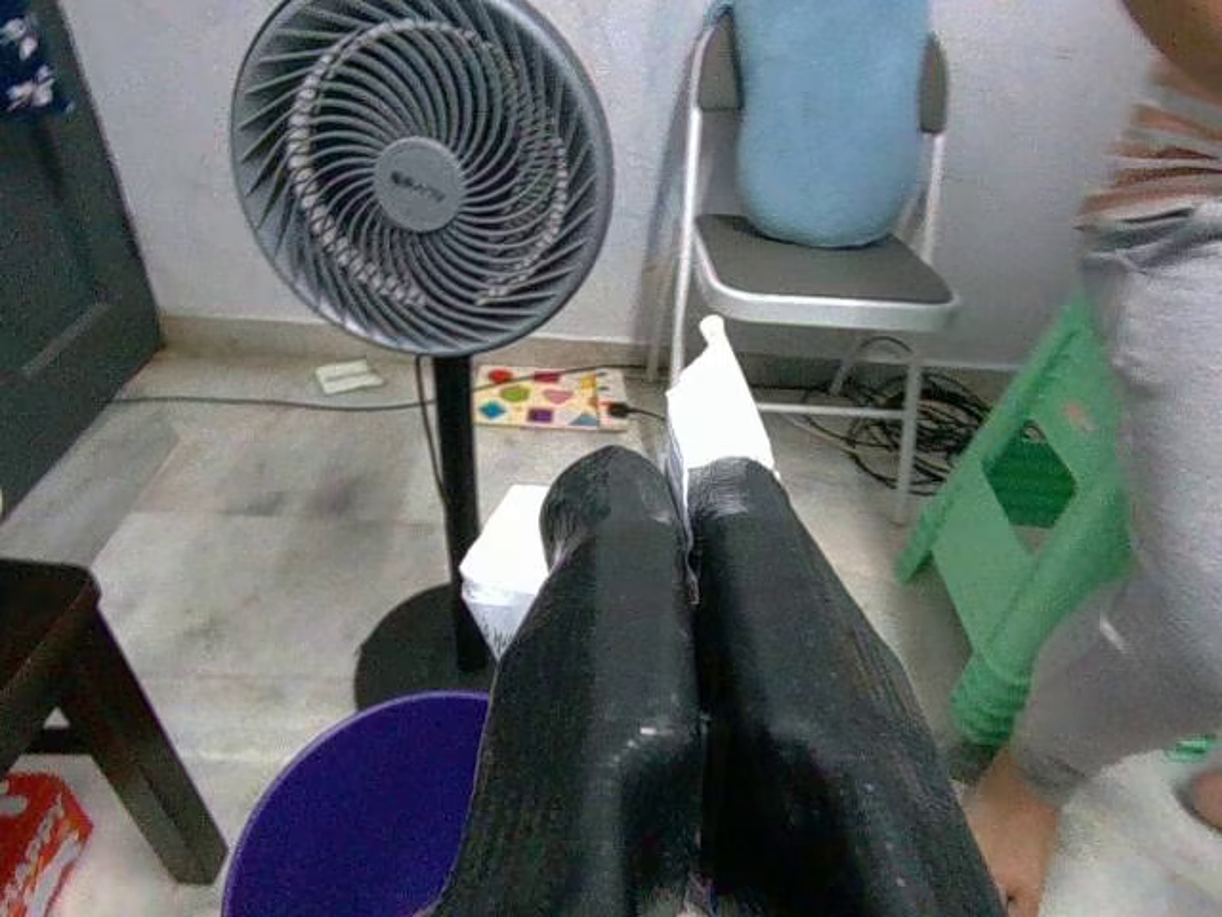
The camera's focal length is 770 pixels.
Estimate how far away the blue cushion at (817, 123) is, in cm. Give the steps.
Real size ≈ 26.2 cm
Edges: (743, 123), (919, 123)
Size in the image = 919 - 743 = 176 px
Distance from the camera = focal length × real size / size in the image = 770 × 26.2 / 176 = 114.6 cm
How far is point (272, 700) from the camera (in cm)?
92.1
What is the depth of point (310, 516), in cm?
114.4
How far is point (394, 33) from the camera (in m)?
0.482
